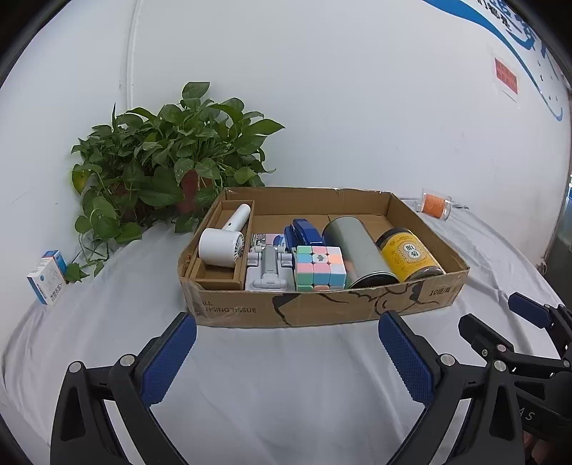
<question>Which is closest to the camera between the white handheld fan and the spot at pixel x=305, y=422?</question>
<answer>The spot at pixel x=305, y=422.</answer>
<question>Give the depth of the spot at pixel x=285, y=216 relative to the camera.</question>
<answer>552mm.</answer>
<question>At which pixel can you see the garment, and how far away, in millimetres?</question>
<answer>I'd need a view that shows the garment, and this one doesn't.</answer>
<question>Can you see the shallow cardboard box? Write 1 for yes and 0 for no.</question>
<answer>1</answer>
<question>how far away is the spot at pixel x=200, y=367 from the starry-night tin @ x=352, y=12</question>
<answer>I can't find the starry-night tin in this picture.</answer>
